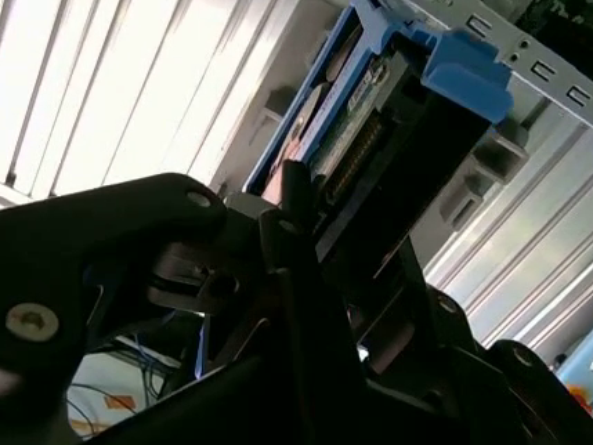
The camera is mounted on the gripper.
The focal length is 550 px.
1. Where along the depth axis is the spot at (x=226, y=67), counting from the camera, in cm? Leave out the unit.
44.2
2. I want to know how far the spot at (x=570, y=84) is from the camera. (in cm) Leave out the unit.
26.0
3. Tell me: the spot at (x=560, y=57) or the spot at (x=40, y=371), which is nearer the camera?
spot at (x=40, y=371)
4. Give the 3D distance separating the spot at (x=570, y=84) and the spot at (x=40, y=371). (in cm) Leave out the unit.
26.5
